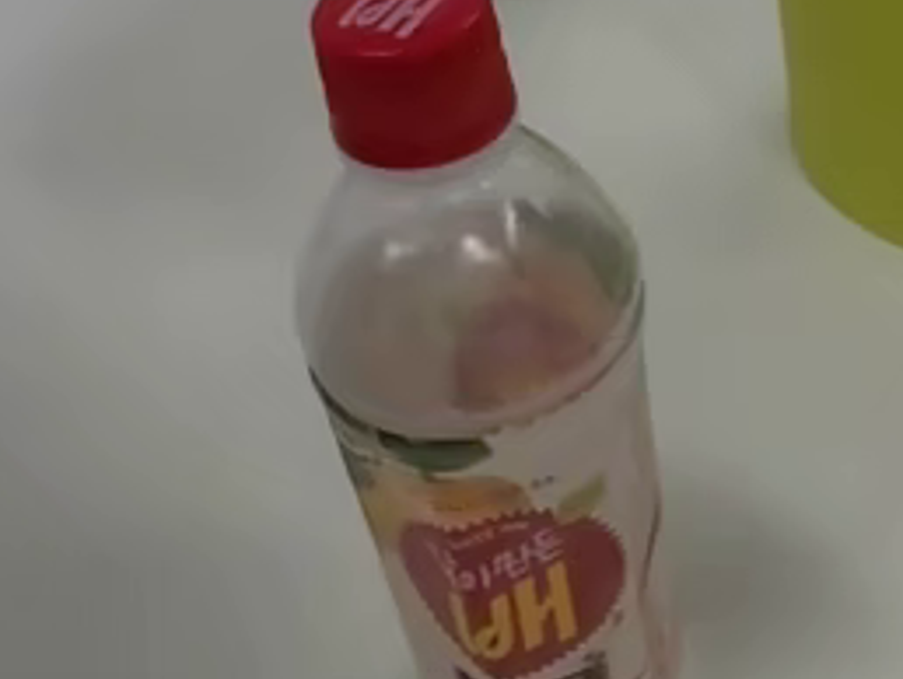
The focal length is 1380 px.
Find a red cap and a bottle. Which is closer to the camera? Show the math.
Red cap: pixel (404, 68), depth ≈ 21.5 cm
Bottle: pixel (467, 323), depth ≈ 24.2 cm
Depths: 21.5 < 24.2
Answer: red cap
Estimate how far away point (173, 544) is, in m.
0.42
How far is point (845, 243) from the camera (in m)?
0.49
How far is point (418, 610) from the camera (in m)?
0.31
